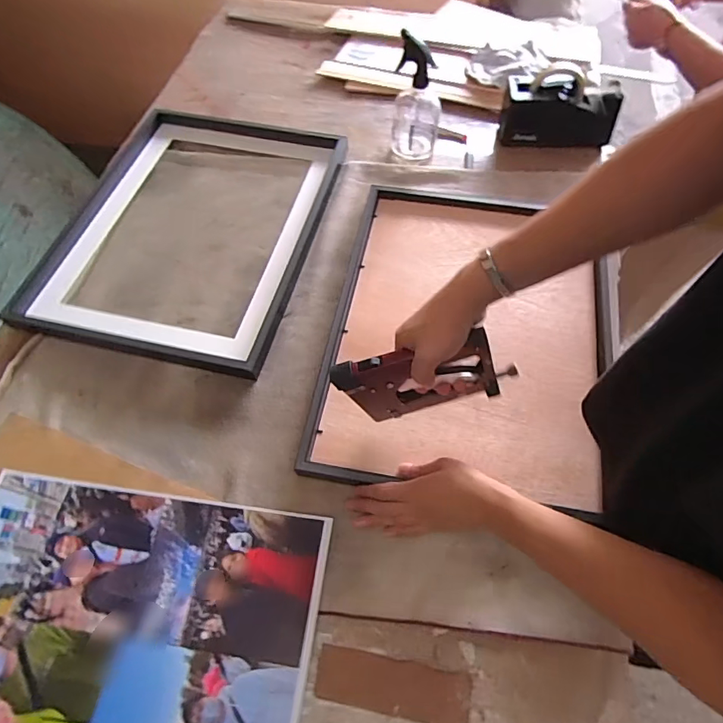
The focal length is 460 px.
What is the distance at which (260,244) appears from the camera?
30.02 inches

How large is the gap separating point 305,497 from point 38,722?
0.34 metres

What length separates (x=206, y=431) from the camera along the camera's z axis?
1.982 ft

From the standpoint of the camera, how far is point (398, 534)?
535 mm

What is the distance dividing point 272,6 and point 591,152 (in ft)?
2.74

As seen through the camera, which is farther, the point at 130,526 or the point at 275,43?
the point at 275,43

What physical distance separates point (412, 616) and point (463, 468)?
0.559 feet

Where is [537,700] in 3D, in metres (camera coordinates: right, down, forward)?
(0.184, 0.354, 0.470)

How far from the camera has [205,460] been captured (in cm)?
58.6

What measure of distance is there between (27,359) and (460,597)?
0.65m

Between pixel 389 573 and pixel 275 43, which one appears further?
pixel 275 43

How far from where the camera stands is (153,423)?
2.014 ft

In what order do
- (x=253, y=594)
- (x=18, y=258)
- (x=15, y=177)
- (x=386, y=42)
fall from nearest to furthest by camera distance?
(x=253, y=594)
(x=386, y=42)
(x=18, y=258)
(x=15, y=177)

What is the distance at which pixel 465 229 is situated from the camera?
73.4 cm

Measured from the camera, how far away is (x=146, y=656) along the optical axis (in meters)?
0.50

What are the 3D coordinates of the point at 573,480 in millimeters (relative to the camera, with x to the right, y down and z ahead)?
(256, 144, 542)

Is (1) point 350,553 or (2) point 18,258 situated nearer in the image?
(1) point 350,553

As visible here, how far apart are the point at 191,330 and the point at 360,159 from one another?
45.9 centimetres

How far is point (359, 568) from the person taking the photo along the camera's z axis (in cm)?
52.2

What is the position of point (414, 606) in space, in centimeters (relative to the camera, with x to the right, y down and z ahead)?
(5.9, 27.0, 50.1)

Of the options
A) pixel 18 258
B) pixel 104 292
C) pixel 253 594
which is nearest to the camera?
pixel 253 594

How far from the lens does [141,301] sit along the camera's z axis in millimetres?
704

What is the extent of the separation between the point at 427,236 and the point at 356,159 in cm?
24.7
